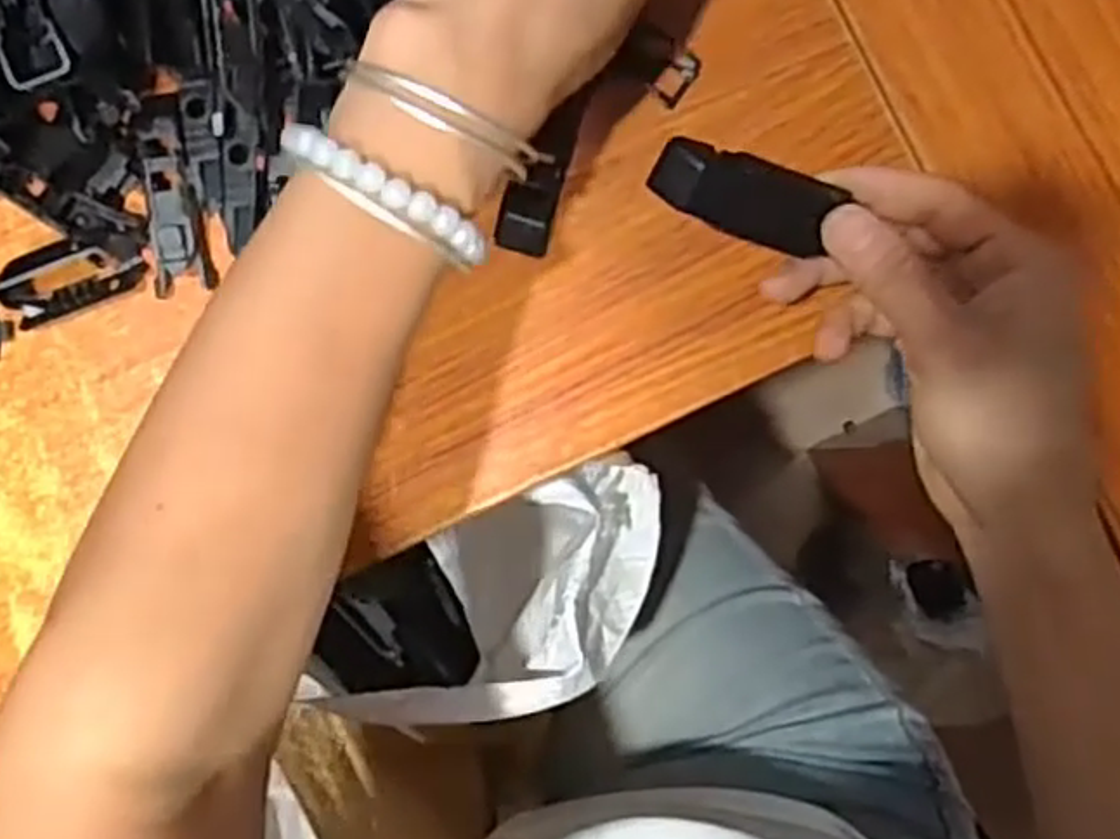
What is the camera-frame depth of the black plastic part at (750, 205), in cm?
32.5
